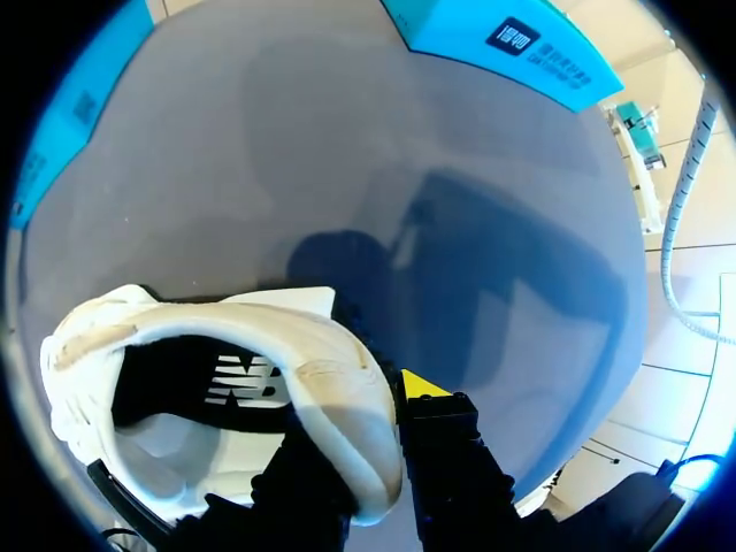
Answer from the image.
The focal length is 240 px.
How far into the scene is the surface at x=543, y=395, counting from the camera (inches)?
Approx. 8.6 inches
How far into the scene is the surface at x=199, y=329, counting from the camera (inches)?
Approx. 2.9 inches
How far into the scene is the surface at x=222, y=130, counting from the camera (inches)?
Approx. 5.1 inches
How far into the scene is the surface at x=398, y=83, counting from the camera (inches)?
Approx. 6.6 inches
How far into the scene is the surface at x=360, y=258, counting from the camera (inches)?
Approx. 6.3 inches
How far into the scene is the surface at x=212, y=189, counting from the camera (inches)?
Approx. 5.2 inches
